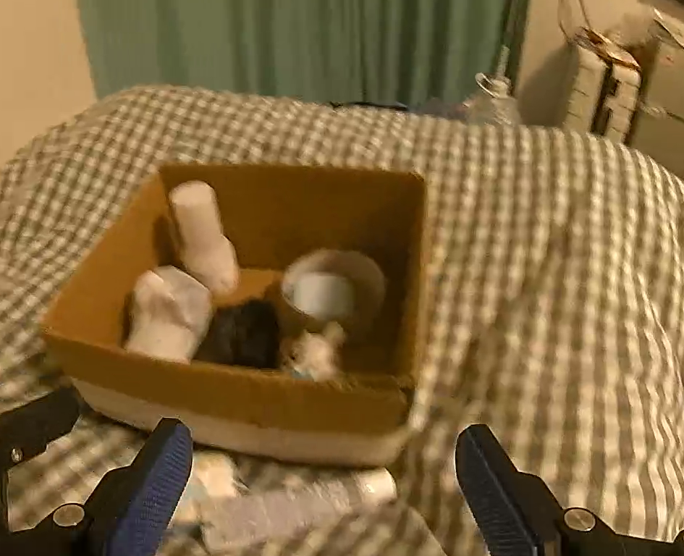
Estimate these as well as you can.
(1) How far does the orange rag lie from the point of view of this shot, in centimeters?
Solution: I can't see the orange rag here.
(2) Point to a white bottle.
Solution: (203, 229)
(3) The point at (630, 316) from the point at (311, 31), distance, in centimeters?
Solution: Around 196.4 centimetres.
(4) Where in the image do you see the tape roll, and how far from the camera (in centimeters)?
Solution: (332, 287), 35.9 centimetres
(5) Do you have the checked bedcover in sight? (yes/no)
Solution: Yes.
(6) The point at (454, 96) closer than the point at (648, 508)? (yes/no)
Solution: No.
